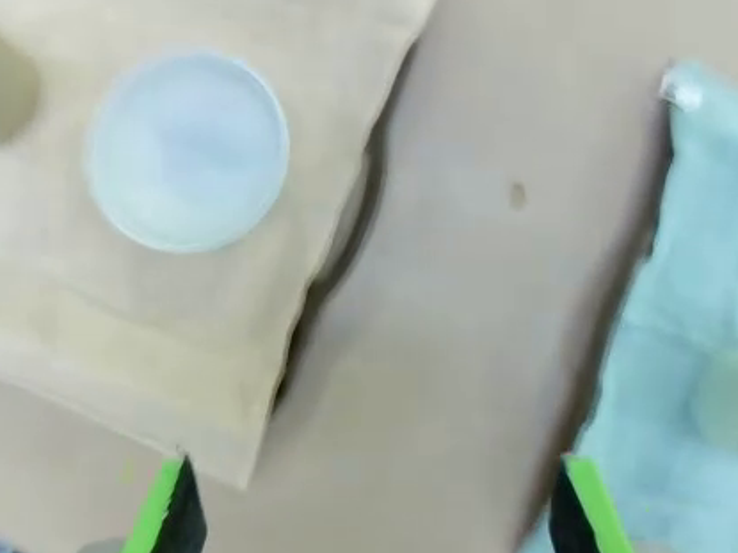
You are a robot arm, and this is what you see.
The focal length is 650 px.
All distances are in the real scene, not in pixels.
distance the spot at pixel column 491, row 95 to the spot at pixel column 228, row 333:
8.8 inches
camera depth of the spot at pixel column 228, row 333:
15.4 inches
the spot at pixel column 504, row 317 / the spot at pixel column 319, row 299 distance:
4.6 inches
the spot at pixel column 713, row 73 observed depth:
15.7 inches
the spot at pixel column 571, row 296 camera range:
15.8 inches
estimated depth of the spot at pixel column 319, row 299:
14.8 inches
